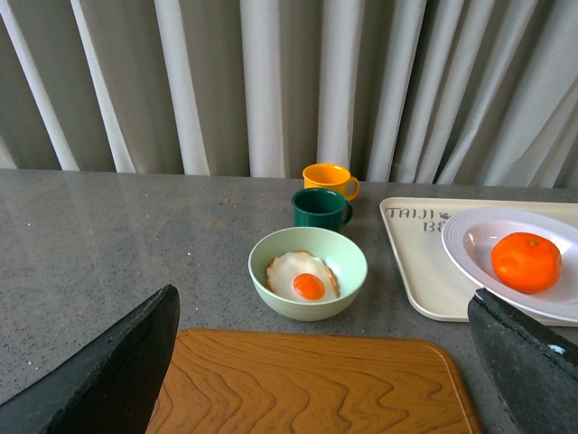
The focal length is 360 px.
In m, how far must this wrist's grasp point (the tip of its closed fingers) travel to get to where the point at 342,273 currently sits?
0.327

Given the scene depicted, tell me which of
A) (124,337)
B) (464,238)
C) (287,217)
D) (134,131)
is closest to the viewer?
(124,337)

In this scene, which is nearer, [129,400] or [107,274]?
[129,400]

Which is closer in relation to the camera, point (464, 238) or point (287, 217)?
point (464, 238)

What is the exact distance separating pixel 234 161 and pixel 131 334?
0.657 meters

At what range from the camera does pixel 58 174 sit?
703mm

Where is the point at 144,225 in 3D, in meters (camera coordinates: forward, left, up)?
(0.550, 0.219, -0.005)

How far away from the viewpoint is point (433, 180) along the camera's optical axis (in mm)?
686

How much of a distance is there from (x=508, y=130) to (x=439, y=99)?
0.143 metres

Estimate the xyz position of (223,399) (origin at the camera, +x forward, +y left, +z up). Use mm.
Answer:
(302, 55, -149)

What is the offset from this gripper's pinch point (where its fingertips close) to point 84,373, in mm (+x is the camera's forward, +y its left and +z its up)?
(-36, 46, -6)

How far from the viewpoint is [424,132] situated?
24.23 inches

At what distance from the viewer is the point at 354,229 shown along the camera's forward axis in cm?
54.6

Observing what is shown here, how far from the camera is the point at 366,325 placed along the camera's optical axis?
1.264 feet

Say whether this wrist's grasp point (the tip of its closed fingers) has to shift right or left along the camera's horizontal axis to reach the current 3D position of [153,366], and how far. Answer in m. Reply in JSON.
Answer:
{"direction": "left", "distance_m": 0.041}

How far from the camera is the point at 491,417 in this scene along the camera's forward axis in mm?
300

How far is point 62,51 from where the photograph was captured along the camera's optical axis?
0.599 meters

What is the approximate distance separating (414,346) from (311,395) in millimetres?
116

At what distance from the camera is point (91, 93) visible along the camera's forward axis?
647 mm

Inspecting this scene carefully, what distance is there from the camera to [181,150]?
680mm

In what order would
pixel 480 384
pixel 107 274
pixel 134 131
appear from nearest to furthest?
pixel 480 384 < pixel 107 274 < pixel 134 131

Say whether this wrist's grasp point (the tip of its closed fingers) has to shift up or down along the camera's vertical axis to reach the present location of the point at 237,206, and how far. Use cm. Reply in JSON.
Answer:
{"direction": "up", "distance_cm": 4.7}

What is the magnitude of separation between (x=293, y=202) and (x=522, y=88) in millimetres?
433

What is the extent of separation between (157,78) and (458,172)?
57.3cm

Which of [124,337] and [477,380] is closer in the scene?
[124,337]

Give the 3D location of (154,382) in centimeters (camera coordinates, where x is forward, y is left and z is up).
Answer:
(8.6, 3.2, -3.9)

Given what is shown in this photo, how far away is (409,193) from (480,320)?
1.903 feet
